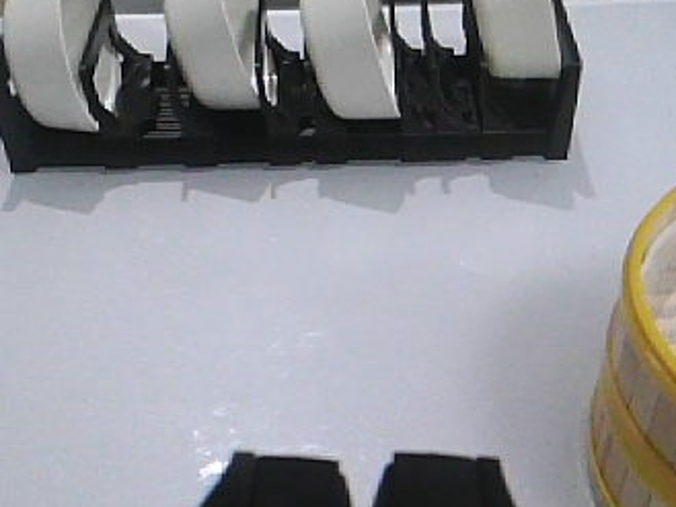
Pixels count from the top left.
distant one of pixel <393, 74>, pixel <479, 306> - pixel <393, 74>
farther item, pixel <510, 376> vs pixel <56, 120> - pixel <56, 120>
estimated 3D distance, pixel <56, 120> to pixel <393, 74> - 24.0 cm
